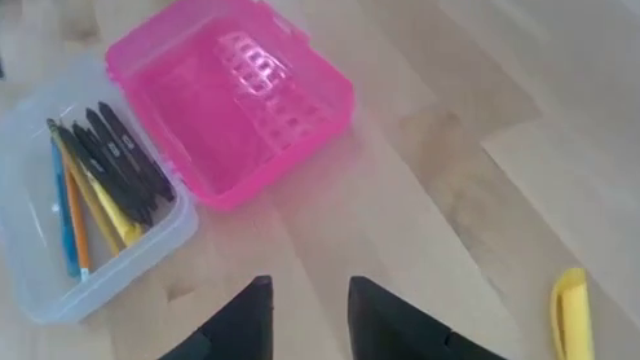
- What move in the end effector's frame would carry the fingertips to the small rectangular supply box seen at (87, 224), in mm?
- left 159 mm; down 57 mm; forward 217 mm
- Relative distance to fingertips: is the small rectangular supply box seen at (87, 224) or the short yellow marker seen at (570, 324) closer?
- the short yellow marker
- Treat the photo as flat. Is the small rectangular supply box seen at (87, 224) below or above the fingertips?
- above
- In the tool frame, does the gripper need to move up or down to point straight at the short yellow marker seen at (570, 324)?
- down
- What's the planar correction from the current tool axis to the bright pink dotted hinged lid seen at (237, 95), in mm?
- left 41 mm; up 39 mm
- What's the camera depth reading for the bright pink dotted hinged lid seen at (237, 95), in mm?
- 349 mm
